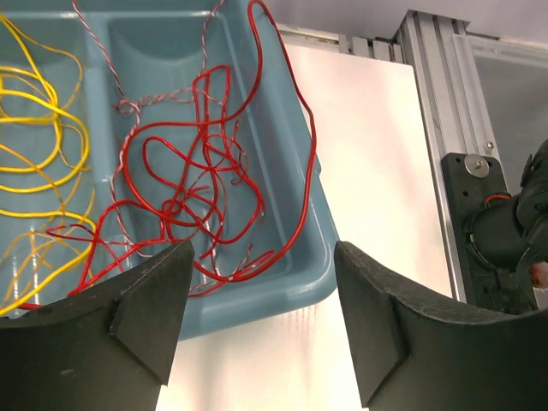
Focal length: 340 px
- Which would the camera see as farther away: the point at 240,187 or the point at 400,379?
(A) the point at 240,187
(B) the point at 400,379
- (A) the point at 240,187
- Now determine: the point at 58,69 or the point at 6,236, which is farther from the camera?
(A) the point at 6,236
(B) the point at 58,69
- (B) the point at 58,69
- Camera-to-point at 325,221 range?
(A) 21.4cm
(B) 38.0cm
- (A) 21.4cm
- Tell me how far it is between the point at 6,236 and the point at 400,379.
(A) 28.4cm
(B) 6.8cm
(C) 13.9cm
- (A) 28.4cm
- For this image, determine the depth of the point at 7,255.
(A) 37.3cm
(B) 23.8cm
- (B) 23.8cm
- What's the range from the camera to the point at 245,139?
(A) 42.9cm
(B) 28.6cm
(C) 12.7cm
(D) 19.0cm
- (B) 28.6cm
